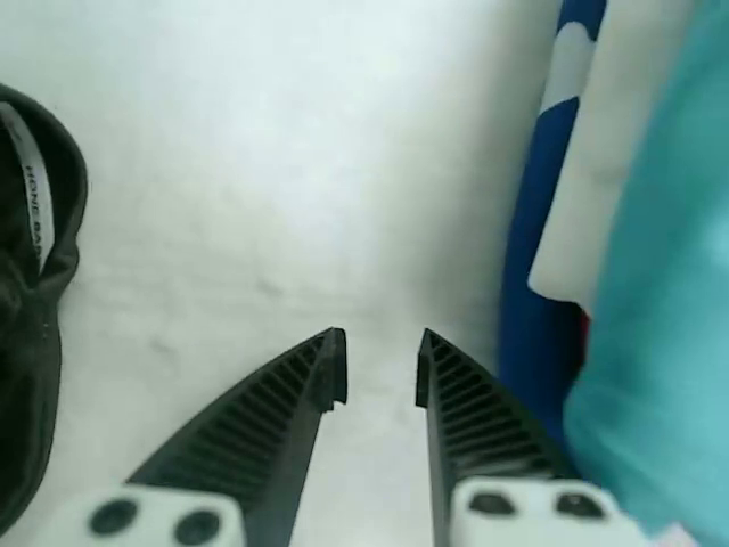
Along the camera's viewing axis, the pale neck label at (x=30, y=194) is 5.3 in out.
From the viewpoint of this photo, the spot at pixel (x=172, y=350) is 5.5 in away.
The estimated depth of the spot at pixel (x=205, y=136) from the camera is 5.6 in.
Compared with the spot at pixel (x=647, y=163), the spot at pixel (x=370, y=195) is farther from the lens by 2.2 in.
